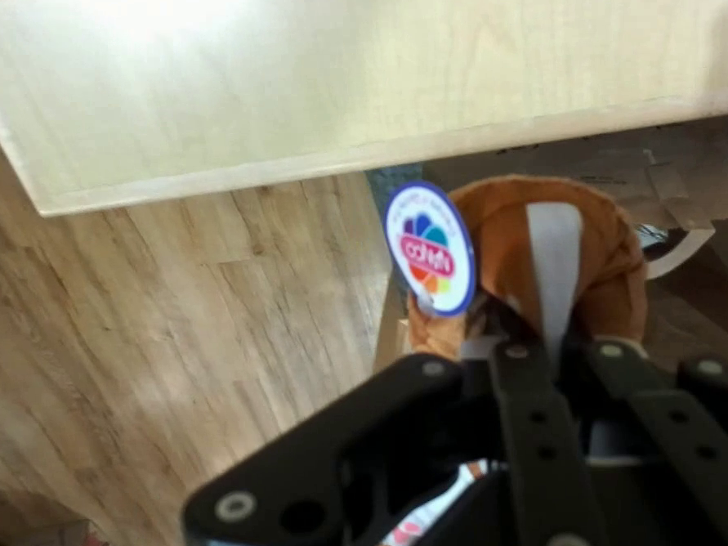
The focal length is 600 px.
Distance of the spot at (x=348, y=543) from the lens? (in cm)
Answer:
Approximately 9.1 centimetres
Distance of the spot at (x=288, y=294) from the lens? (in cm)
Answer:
Approximately 148.2 centimetres
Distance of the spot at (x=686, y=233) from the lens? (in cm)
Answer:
Approximately 33.2 centimetres
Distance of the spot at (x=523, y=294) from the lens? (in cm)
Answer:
Approximately 14.0 centimetres
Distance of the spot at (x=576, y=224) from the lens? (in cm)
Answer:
Approximately 14.3 centimetres
